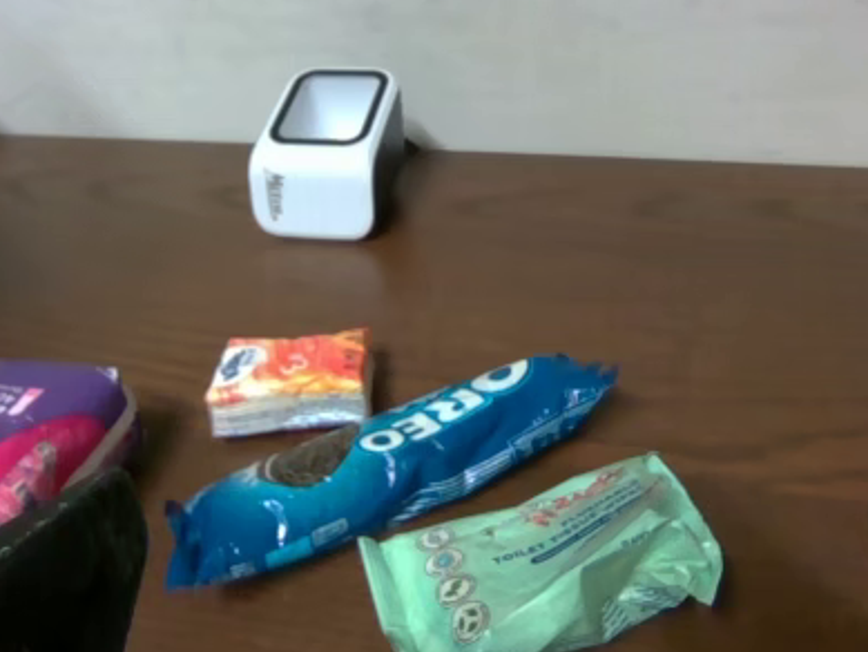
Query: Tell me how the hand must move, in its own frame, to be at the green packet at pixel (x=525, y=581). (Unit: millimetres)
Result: 11 to the right, 123 down, 98 forward
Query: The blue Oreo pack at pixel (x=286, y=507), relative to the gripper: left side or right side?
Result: left
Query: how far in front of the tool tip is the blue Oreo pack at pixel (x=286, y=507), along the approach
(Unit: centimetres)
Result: 13.1
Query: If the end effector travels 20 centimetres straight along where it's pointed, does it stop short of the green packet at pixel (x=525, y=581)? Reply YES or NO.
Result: NO
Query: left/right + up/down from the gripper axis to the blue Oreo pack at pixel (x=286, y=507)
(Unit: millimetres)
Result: 76 to the left, 124 down
